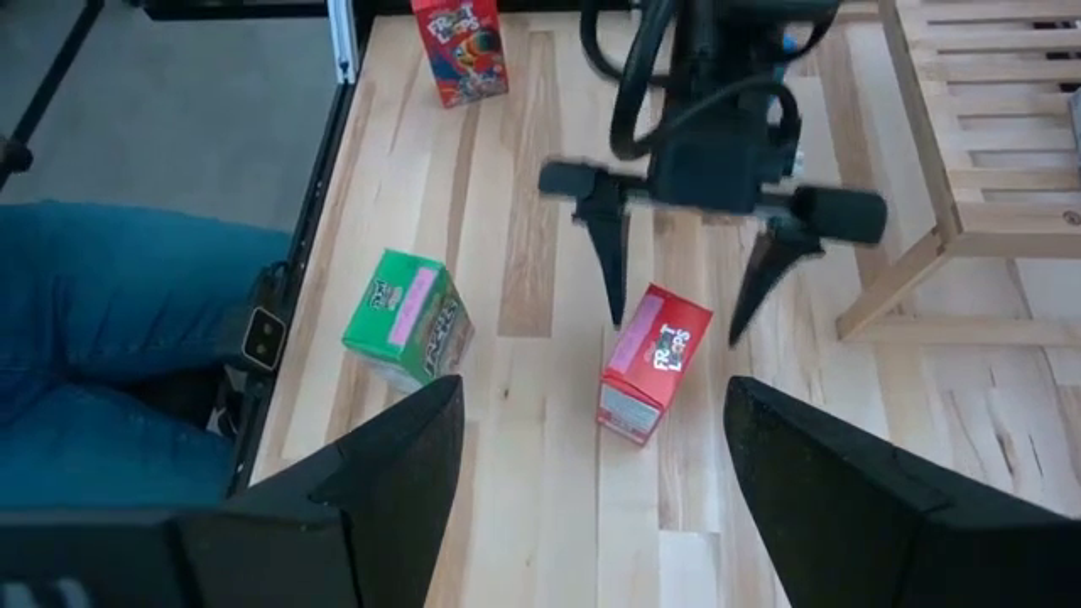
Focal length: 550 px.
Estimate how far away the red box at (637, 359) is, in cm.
32.5
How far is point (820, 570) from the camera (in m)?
0.07
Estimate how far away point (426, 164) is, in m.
0.56
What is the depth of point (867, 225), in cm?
28.2
